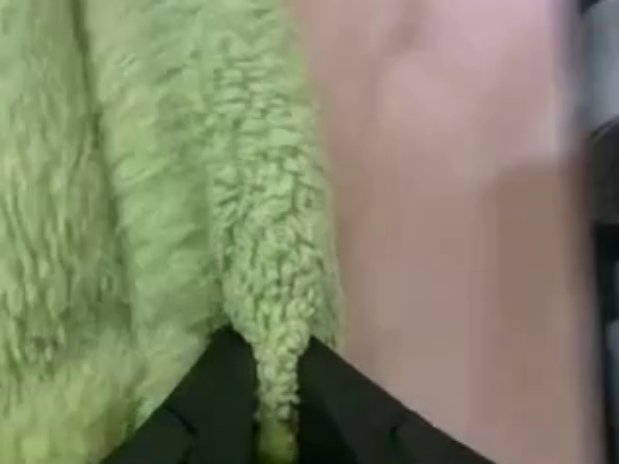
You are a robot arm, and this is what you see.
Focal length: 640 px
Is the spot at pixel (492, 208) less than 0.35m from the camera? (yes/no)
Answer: yes
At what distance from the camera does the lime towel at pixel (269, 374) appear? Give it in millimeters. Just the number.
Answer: 90
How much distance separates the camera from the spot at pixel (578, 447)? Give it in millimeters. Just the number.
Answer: 170
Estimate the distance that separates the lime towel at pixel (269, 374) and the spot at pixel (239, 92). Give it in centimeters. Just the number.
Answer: 4.6
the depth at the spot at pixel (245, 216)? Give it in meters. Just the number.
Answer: 0.100
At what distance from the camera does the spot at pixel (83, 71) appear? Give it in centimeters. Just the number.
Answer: 11.9
